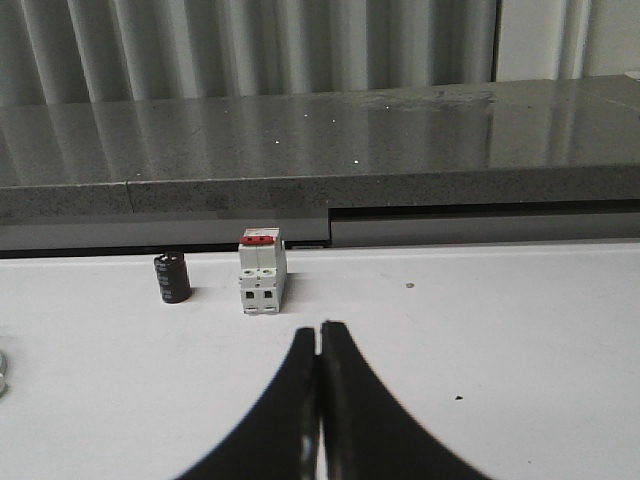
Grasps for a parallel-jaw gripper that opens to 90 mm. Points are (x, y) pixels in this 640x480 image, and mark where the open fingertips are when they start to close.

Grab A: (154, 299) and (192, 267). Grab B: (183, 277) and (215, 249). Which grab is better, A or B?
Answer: A

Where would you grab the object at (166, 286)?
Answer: [[148, 288], [199, 277]]

